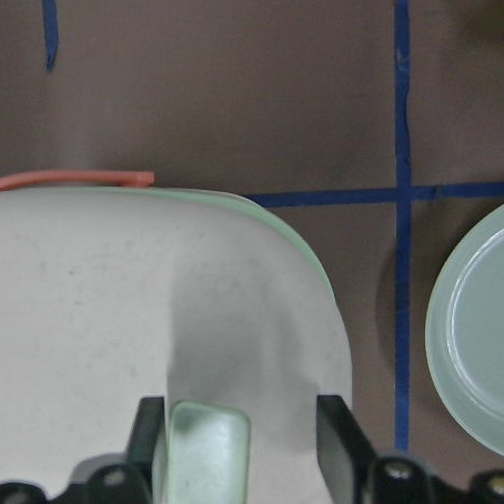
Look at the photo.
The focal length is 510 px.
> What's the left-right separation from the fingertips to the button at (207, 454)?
11 millimeters to the left
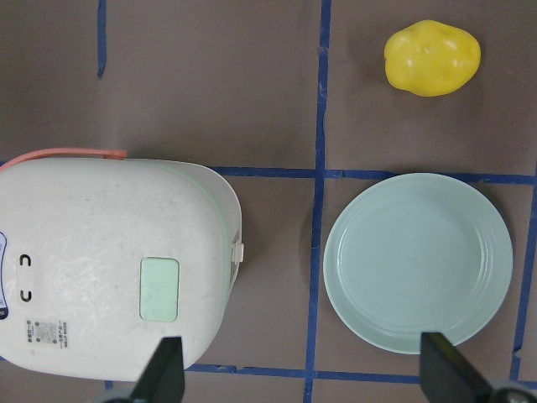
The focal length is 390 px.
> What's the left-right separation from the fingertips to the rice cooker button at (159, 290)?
89 millimeters to the left
